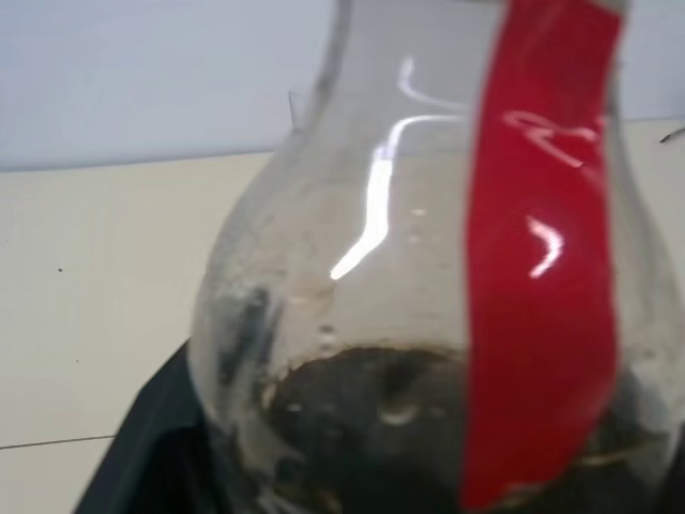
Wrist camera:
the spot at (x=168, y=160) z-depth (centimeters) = 48
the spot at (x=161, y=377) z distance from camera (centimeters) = 7
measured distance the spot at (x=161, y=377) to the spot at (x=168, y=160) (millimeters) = 459
